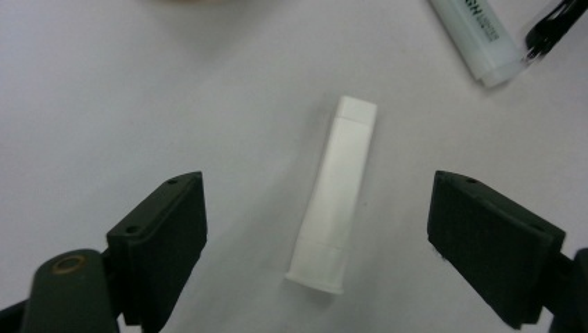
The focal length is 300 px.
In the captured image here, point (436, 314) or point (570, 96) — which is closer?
point (436, 314)

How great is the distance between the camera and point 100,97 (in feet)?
0.507

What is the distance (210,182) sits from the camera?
0.495 feet

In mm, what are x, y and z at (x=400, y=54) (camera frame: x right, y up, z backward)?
(61, 65, -174)

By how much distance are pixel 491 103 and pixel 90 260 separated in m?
0.199

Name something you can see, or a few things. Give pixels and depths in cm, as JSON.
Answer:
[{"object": "stick", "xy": [336, 199], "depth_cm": 14.1}]

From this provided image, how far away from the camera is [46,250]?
13.8 centimetres

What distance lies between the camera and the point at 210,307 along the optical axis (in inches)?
5.49

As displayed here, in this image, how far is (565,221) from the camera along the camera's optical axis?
0.533 feet

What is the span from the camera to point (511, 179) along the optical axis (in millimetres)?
164

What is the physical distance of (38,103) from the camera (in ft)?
0.496

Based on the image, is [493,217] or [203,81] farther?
[203,81]

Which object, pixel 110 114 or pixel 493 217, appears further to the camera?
pixel 110 114

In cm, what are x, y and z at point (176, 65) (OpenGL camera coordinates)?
(-6.3, 5.4, -16.1)

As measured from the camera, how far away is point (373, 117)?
0.478 feet

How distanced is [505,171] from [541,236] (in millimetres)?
121

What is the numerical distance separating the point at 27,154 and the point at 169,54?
0.279 feet
